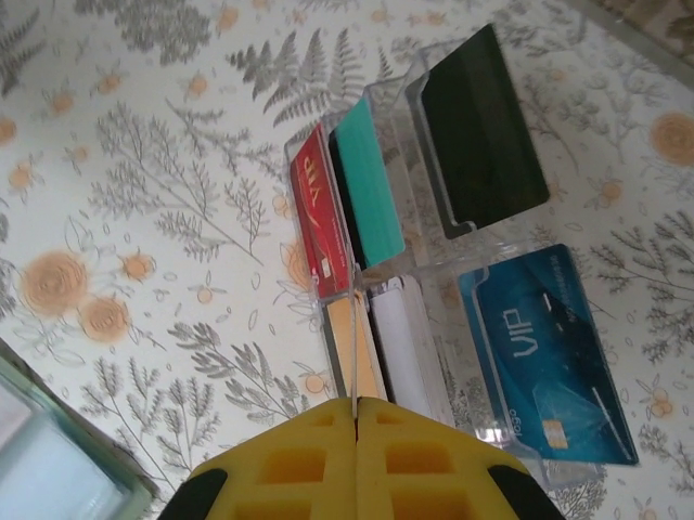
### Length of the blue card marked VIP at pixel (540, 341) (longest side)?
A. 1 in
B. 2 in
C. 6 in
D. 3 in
D

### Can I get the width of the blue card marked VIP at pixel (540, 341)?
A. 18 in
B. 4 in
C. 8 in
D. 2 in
D

